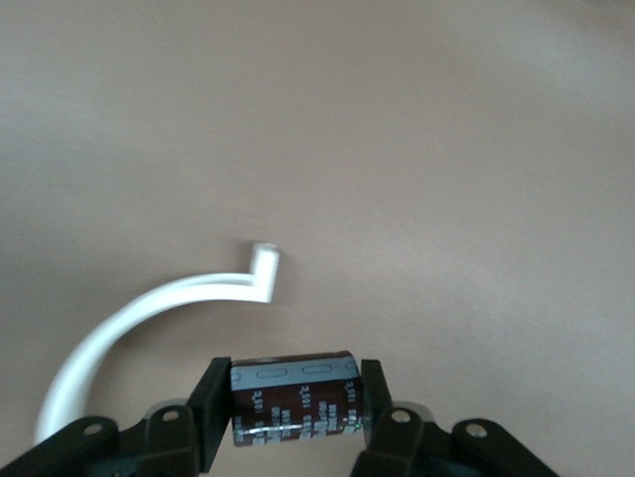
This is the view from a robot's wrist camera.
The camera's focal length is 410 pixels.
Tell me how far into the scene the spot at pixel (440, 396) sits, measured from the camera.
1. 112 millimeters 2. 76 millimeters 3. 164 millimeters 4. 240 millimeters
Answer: 4. 240 millimeters
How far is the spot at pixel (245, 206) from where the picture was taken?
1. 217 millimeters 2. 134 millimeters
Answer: 1. 217 millimeters
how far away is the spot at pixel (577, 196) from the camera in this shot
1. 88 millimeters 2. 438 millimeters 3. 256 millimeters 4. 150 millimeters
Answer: 3. 256 millimeters
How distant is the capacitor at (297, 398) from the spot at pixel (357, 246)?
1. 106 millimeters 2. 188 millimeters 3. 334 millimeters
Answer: 1. 106 millimeters
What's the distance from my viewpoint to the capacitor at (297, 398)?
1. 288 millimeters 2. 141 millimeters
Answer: 2. 141 millimeters
